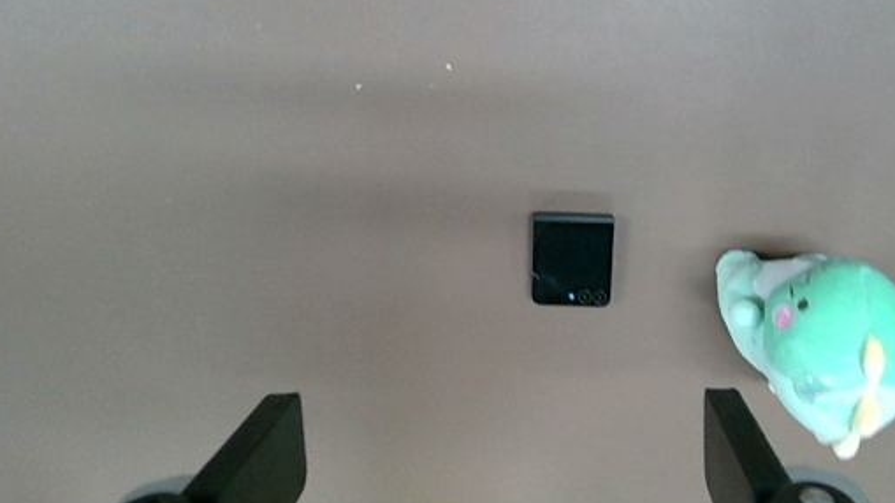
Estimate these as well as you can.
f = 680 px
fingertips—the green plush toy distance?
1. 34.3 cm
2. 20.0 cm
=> 1
